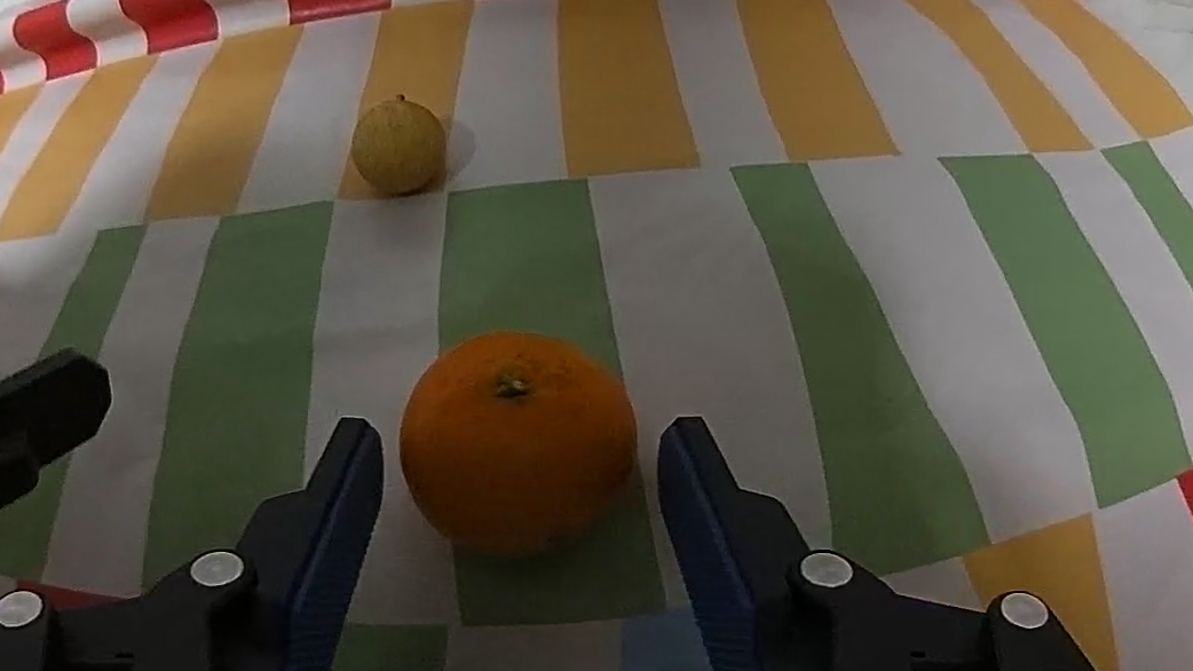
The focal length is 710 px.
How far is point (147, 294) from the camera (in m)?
0.183
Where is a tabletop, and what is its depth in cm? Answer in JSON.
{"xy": [1024, 258], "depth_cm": 16.1}
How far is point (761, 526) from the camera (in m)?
0.085
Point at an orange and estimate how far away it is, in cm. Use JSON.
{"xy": [519, 437], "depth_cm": 11.0}
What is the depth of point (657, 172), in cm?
19.5
